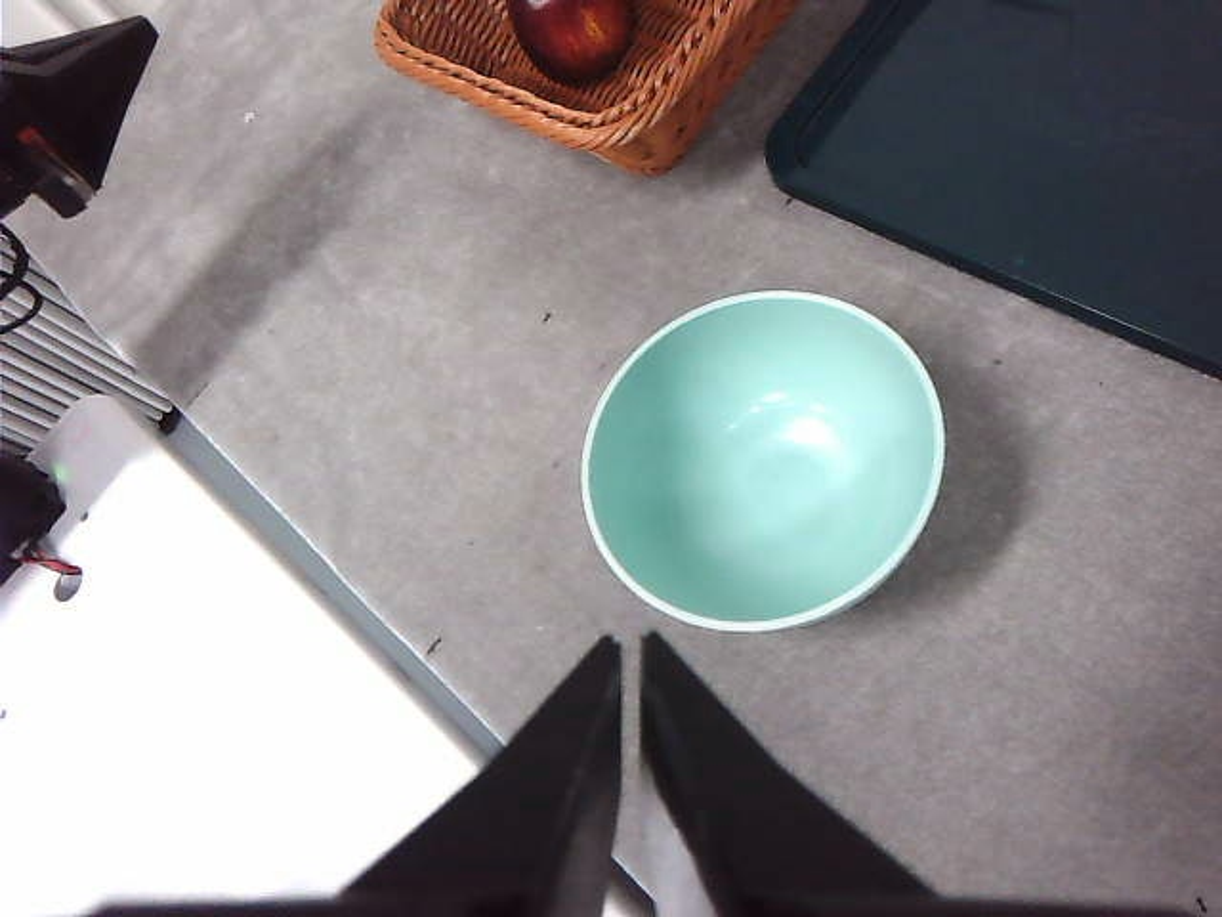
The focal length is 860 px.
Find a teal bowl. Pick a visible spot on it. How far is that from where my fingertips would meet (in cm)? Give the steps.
Where the fingertips would meet: at (633, 662), depth: about 12.3 cm
Teal bowl: at (764, 459), depth: about 33.5 cm
Forward = object depth - fingertip depth = 33.5 - 12.3 = 21.2 cm
Right of the fingertips: about 5.3 cm
Down from the fingertips: about -2.8 cm
Total distance = sqrt(forward^2 + right^2 + down^2) = sqrt(21.2^2 + 5.3^2 + (-2.8)^2) = 22.0 cm
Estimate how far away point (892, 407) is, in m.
0.292
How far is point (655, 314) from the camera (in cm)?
38.4
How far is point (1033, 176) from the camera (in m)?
0.341
